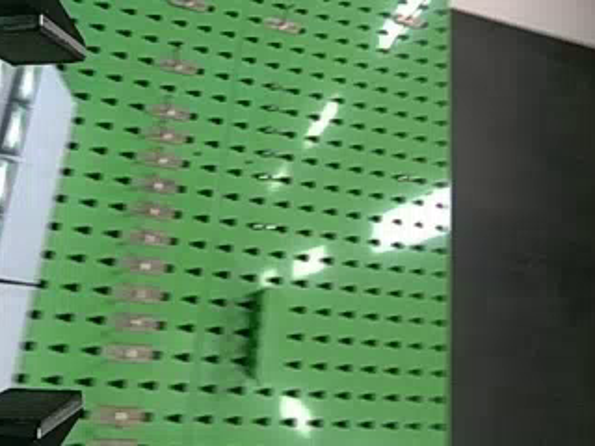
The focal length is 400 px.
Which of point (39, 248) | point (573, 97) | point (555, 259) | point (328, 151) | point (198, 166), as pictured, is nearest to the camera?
point (39, 248)

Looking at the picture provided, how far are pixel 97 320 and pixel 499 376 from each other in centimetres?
86.6

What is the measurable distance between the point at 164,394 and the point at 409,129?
72.8cm

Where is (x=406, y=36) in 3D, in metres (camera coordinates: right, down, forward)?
(0.255, -0.440, 0.949)

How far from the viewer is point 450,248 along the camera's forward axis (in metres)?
0.953

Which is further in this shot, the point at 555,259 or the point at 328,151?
the point at 555,259

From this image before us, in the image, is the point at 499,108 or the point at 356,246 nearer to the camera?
the point at 356,246

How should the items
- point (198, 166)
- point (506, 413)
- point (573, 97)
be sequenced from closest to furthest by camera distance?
1. point (198, 166)
2. point (506, 413)
3. point (573, 97)

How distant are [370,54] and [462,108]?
0.957ft

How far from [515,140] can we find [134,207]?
94.2 cm

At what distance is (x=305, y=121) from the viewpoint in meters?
0.839

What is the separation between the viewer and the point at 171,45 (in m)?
0.798

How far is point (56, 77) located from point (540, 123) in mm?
1126

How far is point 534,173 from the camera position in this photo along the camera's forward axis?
104.6 cm

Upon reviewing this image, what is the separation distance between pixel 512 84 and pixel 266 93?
2.279 ft

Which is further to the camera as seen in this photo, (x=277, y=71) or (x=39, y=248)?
(x=277, y=71)

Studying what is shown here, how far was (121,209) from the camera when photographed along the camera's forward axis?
28.36 inches

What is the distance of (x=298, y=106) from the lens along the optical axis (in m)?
0.842

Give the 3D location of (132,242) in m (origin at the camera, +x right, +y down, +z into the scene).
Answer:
(-0.292, 0.035, 0.704)

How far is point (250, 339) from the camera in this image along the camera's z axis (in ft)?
2.359

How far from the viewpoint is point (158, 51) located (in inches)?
31.04

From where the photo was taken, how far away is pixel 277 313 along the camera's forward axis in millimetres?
745

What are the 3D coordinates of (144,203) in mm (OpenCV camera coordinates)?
(-279, -35, 723)
